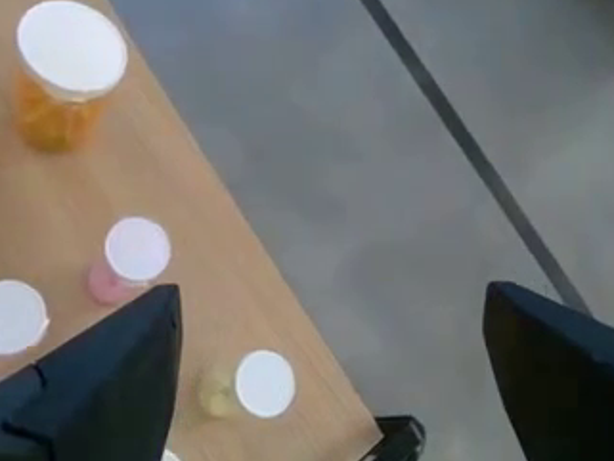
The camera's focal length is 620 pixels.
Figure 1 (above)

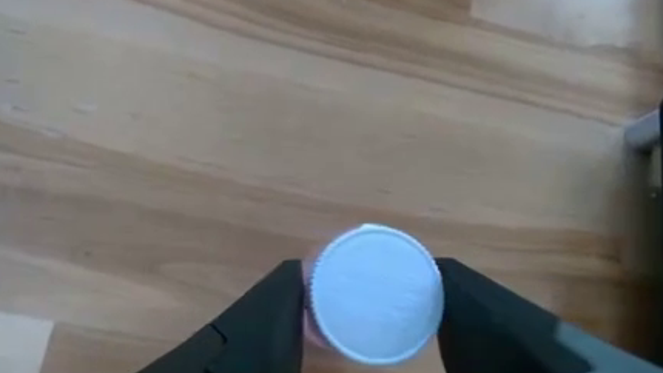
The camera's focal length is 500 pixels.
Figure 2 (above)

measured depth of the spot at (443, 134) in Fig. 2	7.3 in.
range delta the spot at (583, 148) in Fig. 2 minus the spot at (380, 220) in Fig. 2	1.0 in.
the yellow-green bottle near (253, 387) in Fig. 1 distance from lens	9.9 in.
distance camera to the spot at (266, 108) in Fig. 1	62.2 in.
